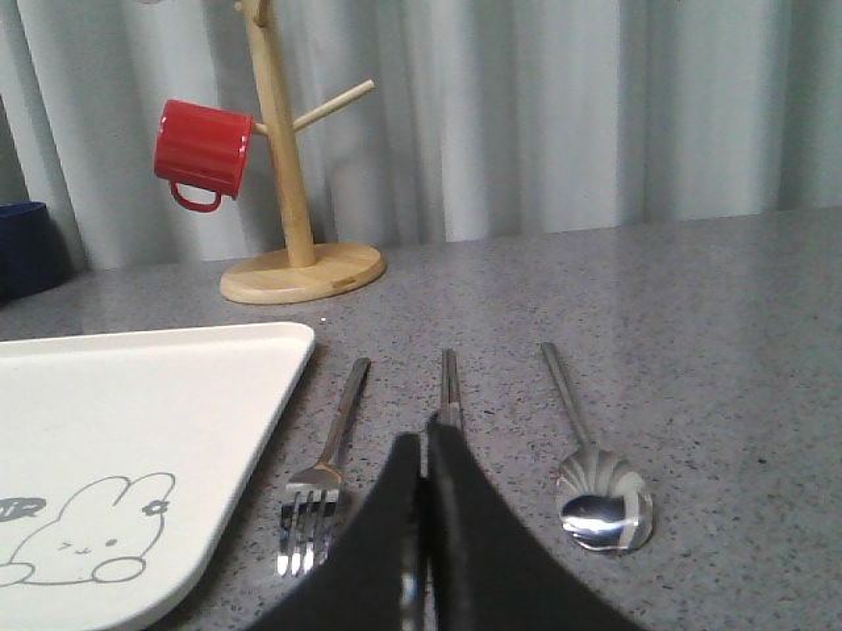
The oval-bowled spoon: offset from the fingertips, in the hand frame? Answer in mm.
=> right 69 / down 92 / forward 114
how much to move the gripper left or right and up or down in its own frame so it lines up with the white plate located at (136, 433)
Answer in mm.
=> left 157 / down 121
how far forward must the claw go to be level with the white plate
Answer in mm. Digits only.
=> 207
